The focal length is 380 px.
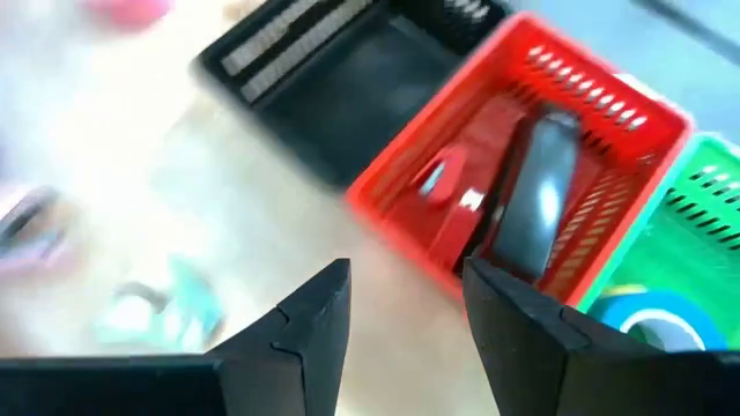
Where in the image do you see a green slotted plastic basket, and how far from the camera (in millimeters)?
(700, 220), 224 millimeters

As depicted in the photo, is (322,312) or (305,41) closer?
(322,312)

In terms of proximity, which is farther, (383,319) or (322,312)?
(383,319)

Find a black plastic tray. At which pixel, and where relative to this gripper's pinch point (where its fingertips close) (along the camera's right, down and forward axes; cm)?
(312, 69), offset (-5.5, -11.5, 15.2)

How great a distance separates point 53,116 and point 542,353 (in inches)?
12.65

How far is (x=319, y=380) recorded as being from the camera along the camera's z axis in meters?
0.07

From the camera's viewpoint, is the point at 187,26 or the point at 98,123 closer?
the point at 98,123

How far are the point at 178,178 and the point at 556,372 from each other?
241 mm

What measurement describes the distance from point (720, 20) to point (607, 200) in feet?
0.66

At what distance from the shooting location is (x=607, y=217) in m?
0.19

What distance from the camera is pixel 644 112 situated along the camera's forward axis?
201mm

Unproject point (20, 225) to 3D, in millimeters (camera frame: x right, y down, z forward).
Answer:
(-216, 11, 226)

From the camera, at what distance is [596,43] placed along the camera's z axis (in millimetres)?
273

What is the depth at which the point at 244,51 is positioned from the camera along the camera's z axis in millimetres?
215

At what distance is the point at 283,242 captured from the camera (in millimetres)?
228

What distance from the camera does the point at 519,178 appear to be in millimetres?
185

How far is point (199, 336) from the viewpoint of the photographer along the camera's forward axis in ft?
0.69

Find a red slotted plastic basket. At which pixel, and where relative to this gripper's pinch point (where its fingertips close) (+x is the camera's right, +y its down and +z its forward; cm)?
(601,98), offset (11.7, -8.1, 10.2)

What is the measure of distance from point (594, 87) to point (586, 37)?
0.302 ft

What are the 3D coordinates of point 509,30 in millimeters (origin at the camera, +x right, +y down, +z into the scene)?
(72, -97, 204)
